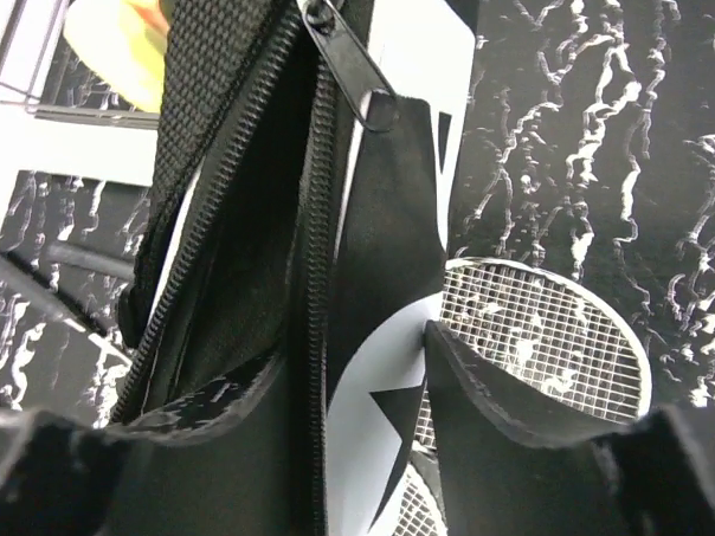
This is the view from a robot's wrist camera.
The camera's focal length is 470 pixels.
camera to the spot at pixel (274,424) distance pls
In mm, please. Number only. 92
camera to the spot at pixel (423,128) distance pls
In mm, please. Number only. 130
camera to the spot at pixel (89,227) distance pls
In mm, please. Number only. 587
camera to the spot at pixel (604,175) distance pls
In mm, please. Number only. 432
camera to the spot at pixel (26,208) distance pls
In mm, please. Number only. 623
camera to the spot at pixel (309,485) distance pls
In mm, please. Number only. 125
